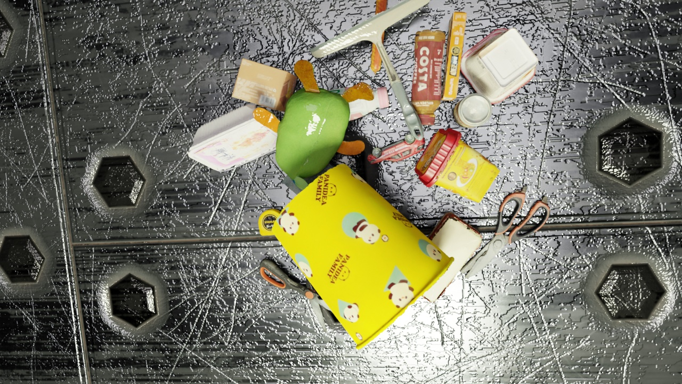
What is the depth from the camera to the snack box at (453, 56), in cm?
92.0
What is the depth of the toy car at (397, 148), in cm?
96.7
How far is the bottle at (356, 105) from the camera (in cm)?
96.9
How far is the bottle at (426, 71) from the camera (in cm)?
94.0
